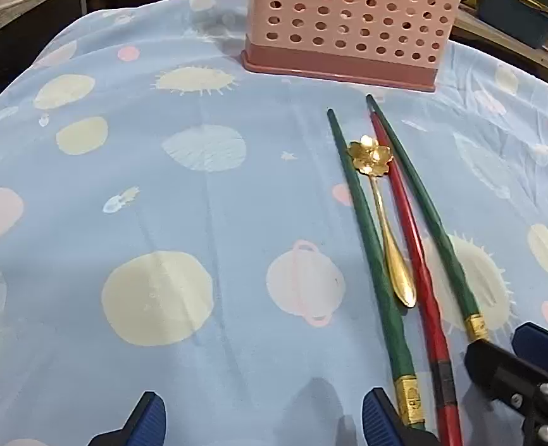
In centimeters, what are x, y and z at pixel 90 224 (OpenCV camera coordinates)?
(-8.8, -0.2, 17.3)

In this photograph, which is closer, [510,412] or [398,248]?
[510,412]

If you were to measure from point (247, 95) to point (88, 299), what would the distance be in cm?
19.1

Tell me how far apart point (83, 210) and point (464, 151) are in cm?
26.2

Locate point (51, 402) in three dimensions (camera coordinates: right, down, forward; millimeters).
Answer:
(-80, 61, 112)

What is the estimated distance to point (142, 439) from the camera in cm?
8.9

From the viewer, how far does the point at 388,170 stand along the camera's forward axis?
23.4 cm

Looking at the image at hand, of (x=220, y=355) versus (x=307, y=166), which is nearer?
(x=220, y=355)

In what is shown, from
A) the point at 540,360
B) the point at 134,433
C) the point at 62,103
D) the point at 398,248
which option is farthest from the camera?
the point at 62,103

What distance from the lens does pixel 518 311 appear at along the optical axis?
17.3 centimetres

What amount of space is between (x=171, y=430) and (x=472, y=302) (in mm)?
145

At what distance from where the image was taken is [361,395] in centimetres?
13.4

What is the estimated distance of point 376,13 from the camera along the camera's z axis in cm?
28.7

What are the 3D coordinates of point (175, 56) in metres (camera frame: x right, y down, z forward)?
(-0.086, -0.154, 0.324)

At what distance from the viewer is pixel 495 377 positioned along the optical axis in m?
0.122

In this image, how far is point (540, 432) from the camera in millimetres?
77

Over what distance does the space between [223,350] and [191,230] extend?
0.063 metres

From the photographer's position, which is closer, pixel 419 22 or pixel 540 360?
pixel 540 360

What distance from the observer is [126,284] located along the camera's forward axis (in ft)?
0.505

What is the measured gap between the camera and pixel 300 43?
304mm

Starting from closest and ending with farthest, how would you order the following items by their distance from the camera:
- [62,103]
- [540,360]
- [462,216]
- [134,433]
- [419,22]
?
[134,433] < [540,360] < [462,216] < [62,103] < [419,22]

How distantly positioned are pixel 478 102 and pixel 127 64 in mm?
338

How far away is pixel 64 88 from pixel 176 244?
0.204 metres
